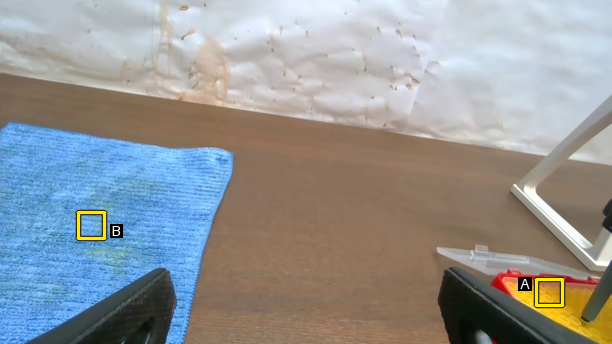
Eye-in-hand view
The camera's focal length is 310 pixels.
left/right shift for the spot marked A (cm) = right: 22.4
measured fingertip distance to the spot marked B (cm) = 28.5
